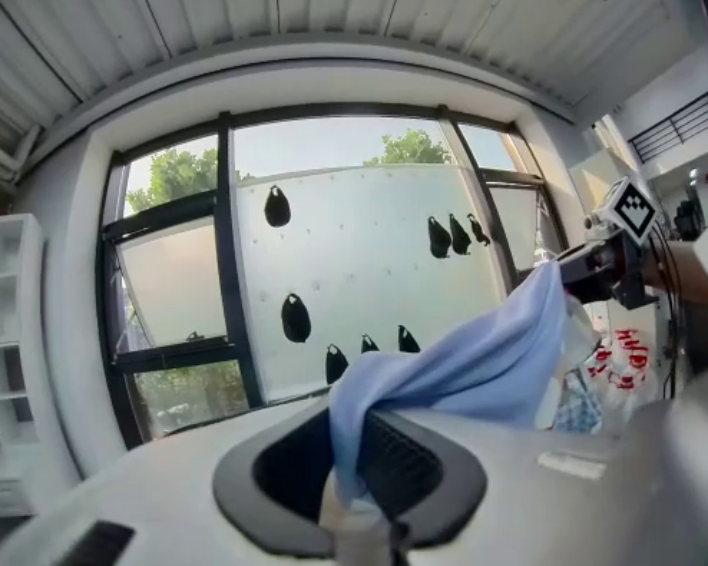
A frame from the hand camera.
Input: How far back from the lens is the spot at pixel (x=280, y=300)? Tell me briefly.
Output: 108.2 centimeters from the camera.
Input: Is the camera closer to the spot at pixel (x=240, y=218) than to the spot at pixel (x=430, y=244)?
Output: yes
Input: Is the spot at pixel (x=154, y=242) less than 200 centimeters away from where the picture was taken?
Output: yes
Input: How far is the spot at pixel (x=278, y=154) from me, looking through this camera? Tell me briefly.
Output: 120.2 centimeters, roughly.
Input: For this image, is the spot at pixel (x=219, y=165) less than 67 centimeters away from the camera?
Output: no
